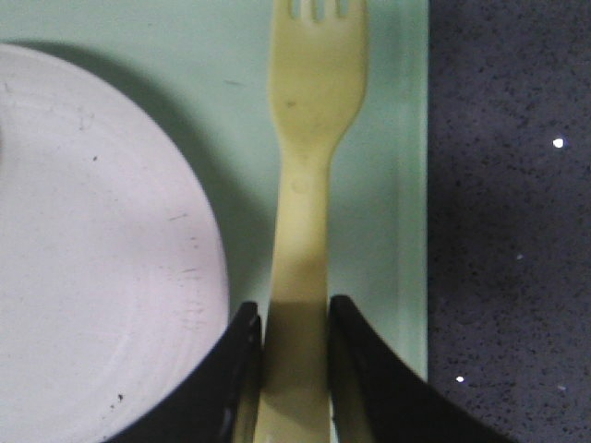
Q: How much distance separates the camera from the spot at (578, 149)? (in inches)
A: 8.2 inches
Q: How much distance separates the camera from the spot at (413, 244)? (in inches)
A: 7.8 inches
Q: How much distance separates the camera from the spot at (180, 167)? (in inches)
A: 6.9 inches
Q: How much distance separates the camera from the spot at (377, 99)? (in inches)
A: 8.0 inches
